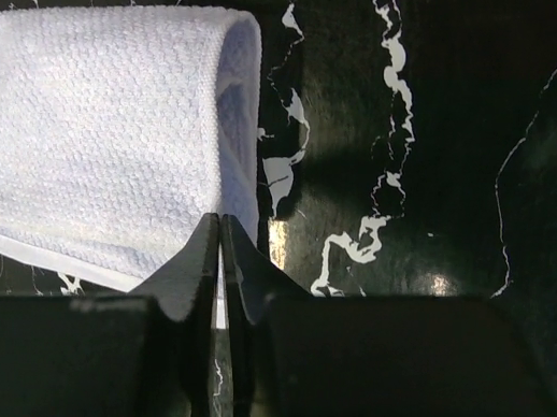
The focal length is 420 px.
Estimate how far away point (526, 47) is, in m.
0.127
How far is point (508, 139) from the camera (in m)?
0.135
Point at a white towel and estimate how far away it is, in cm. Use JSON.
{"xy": [89, 128], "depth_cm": 19.0}
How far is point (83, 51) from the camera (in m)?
0.175
